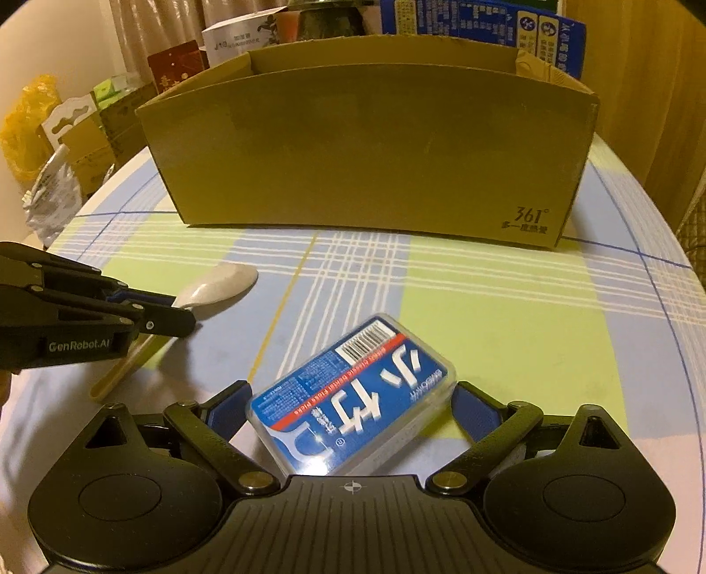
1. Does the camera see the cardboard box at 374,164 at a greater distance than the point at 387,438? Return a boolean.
true
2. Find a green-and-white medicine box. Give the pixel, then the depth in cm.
not in the image
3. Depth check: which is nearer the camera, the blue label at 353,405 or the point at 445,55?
the blue label at 353,405
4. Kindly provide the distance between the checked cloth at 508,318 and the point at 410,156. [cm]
approx. 11.8cm
